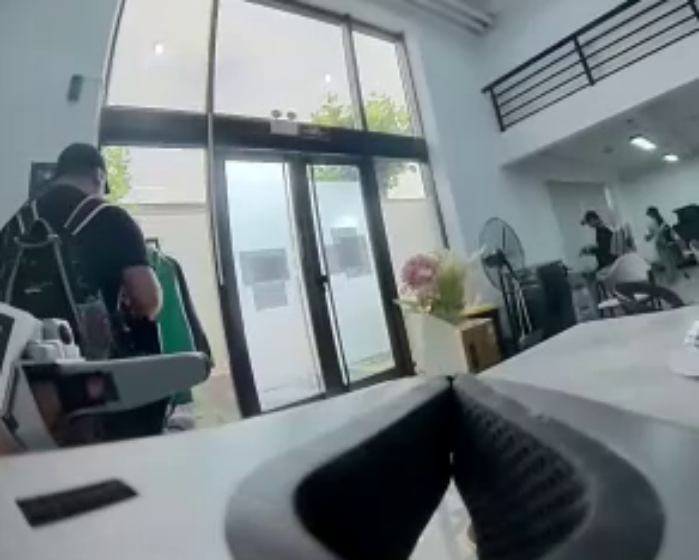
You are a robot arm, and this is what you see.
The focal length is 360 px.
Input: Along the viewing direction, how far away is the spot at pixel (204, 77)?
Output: about 2.98 meters
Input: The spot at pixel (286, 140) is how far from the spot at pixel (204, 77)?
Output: about 0.94 meters
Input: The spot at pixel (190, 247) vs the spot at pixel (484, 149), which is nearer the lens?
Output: the spot at pixel (190, 247)
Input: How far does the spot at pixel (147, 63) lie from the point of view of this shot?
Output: about 2.73 meters
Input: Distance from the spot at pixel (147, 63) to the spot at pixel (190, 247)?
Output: about 1.63 meters
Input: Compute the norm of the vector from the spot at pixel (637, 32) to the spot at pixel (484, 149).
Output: about 2.35 meters
